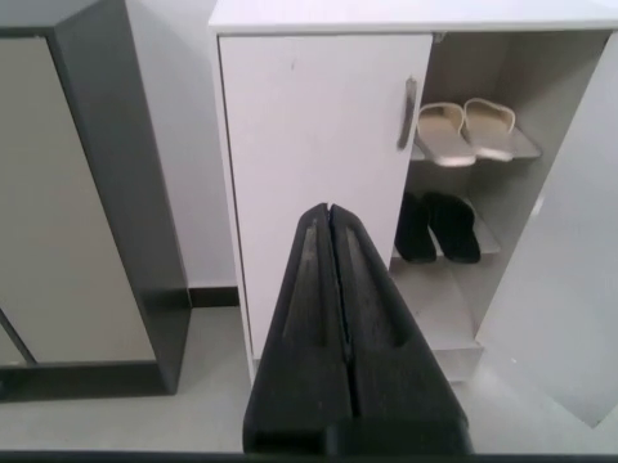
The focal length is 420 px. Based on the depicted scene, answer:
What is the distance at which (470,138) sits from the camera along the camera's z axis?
0.659 m

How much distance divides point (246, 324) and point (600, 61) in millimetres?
618

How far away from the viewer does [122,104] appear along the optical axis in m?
0.624

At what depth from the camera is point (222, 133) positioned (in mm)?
506

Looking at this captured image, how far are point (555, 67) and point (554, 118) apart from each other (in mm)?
70

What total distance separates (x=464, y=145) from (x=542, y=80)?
0.458 ft

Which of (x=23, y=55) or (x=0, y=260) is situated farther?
(x=0, y=260)

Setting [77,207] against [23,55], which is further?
[77,207]

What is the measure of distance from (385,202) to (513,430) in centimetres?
58.3

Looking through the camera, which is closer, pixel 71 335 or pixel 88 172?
pixel 88 172

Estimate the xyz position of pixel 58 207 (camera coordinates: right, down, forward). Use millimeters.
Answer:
(-338, -32, 557)

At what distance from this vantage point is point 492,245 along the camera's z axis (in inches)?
29.79

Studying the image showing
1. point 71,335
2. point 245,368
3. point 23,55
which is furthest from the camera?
point 245,368

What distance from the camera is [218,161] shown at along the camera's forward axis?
2.679 ft

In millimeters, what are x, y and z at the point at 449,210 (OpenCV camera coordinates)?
(261, -39, 791)

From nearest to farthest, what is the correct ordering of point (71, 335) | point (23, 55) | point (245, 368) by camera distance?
1. point (23, 55)
2. point (71, 335)
3. point (245, 368)

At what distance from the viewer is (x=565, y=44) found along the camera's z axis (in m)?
0.566

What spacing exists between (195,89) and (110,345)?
0.479 m

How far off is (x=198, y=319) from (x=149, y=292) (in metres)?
0.305

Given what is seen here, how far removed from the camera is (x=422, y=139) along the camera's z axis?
64.1 centimetres

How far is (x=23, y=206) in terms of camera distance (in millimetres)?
553

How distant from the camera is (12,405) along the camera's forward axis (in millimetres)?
827

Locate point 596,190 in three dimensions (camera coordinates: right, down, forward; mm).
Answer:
(371, -52, 554)
